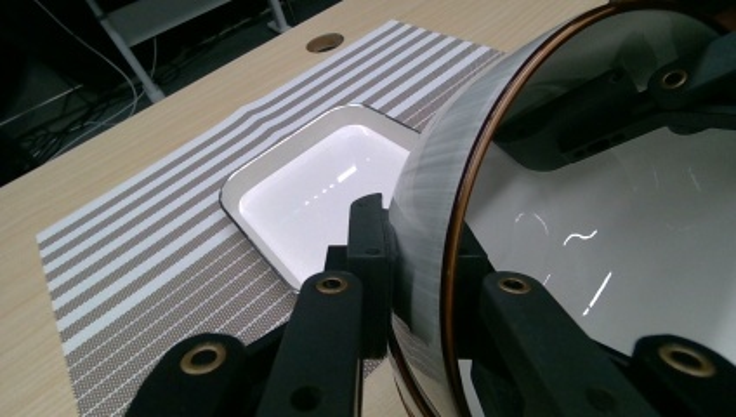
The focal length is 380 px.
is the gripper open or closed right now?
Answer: it's closed on the side of a bowl, with the bowl's wall pinched between its fingers.
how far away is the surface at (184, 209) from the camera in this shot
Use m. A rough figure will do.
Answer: 0.32 m
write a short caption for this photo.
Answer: a gripper holds a brown-rimmed bowl near a white tray on a striped placemat.
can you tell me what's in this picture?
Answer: a black gripper is holding a bowl with a brown rim by its side, above a light wood table with a striped mat and a shallow white tray on it.
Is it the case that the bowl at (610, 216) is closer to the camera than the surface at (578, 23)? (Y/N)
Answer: N
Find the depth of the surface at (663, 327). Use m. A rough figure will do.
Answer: 0.13 m
